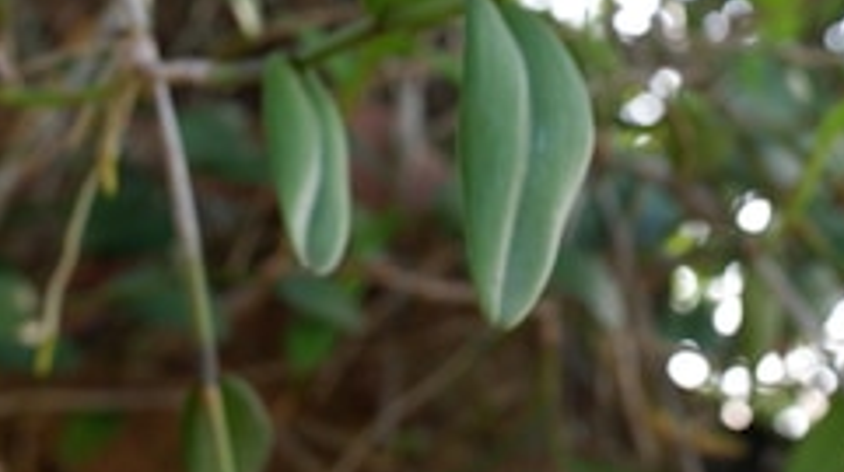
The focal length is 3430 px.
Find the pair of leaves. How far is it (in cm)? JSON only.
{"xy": [516, 152], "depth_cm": 54.0}
